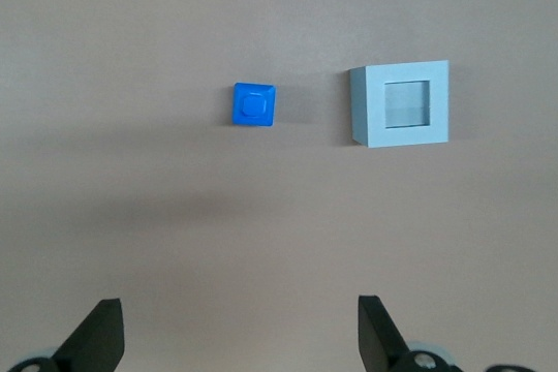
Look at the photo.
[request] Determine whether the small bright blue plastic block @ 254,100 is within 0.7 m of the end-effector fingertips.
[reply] Yes.
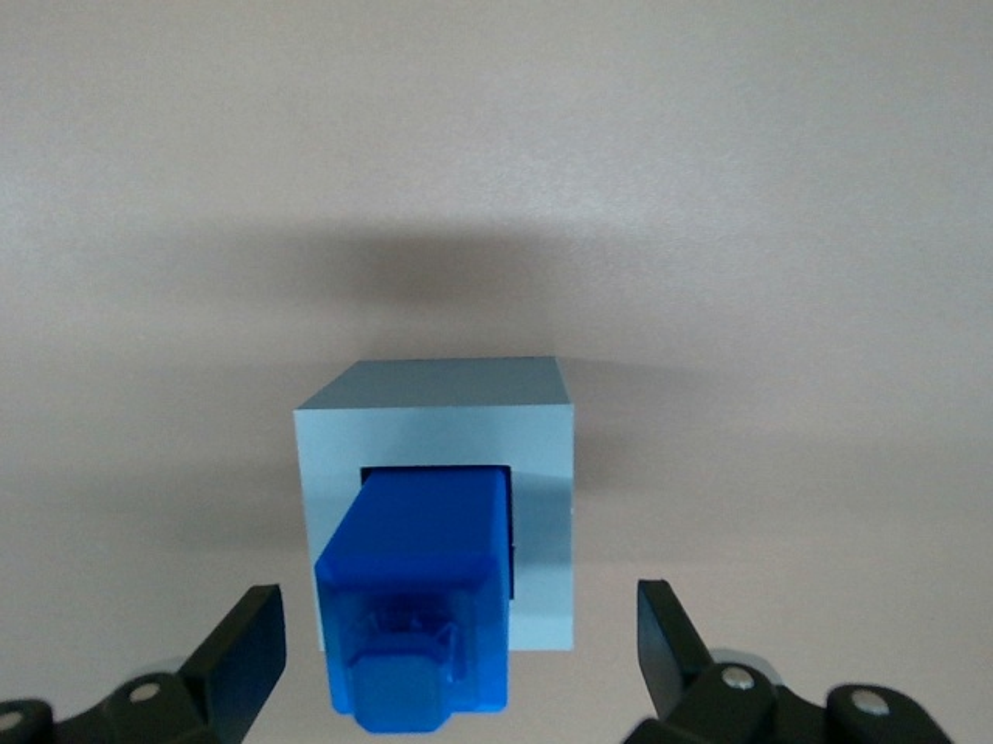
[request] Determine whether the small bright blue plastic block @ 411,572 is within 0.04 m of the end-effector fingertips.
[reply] Yes.
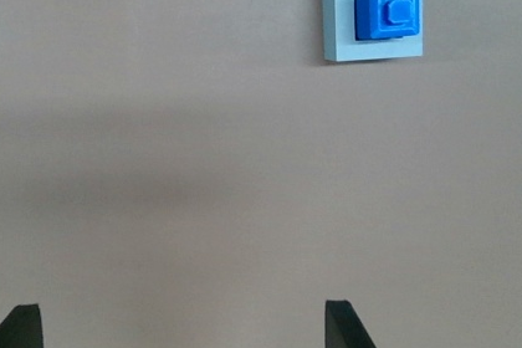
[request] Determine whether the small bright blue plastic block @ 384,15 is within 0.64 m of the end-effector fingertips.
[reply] Yes.
